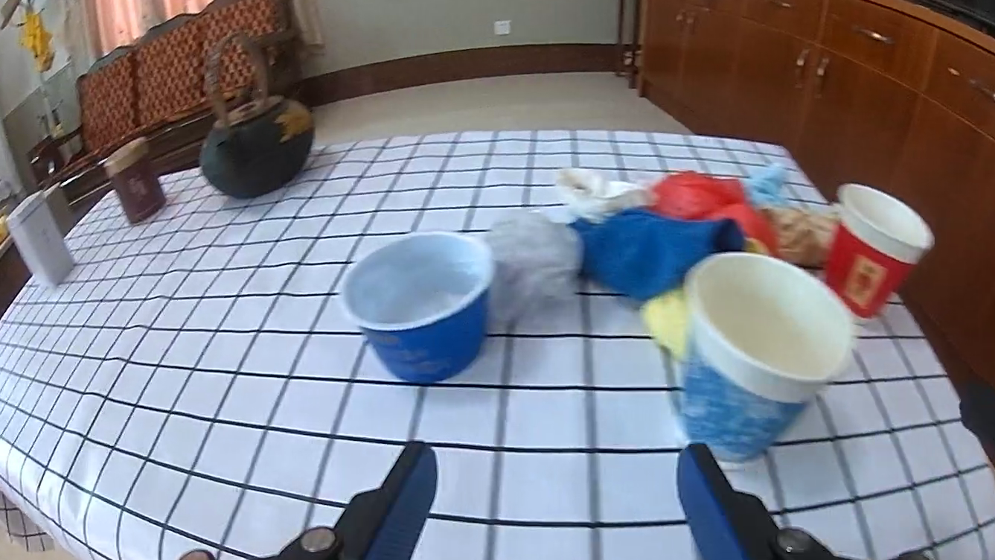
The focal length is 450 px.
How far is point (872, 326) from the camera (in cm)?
27.3
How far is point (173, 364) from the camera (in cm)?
25.1
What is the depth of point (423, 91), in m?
2.160
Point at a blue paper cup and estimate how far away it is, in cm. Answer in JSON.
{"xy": [414, 296], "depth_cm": 27.7}
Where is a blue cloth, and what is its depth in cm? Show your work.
Position in the image: (641, 252)
Edge pixels: (654, 213), (669, 290)
Size in the image = √((669 − 654)² + (290 − 213)²) = 78 px
Actual size ≈ 4.4 cm
Distance = focal length × actual size ÷ size in the image = 450 × 4.4 ÷ 78 = 25.4 cm
